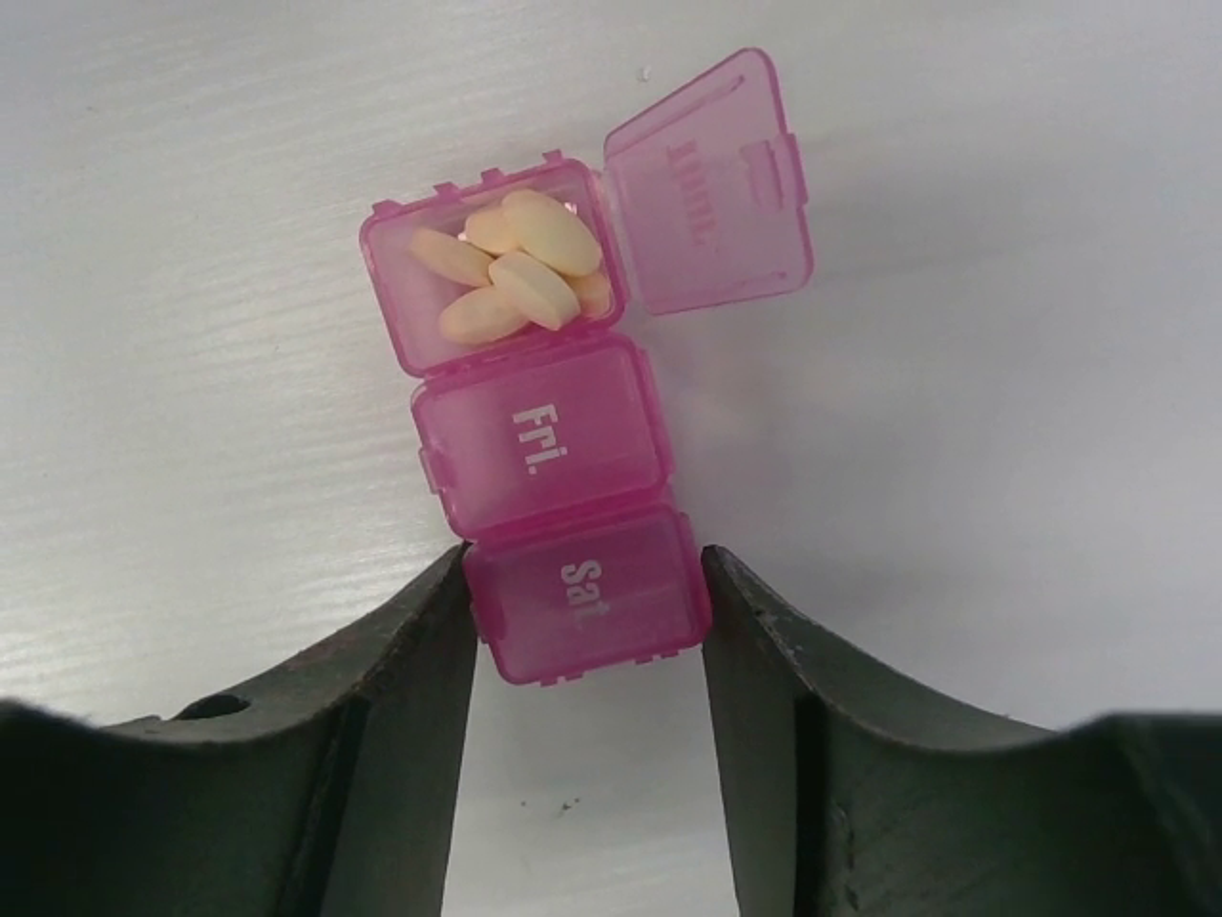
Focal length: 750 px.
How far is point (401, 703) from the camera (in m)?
0.089
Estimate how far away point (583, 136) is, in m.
0.134
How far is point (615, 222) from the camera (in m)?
0.124
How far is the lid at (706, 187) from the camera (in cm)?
9.6
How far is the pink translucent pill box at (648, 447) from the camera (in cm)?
12.5
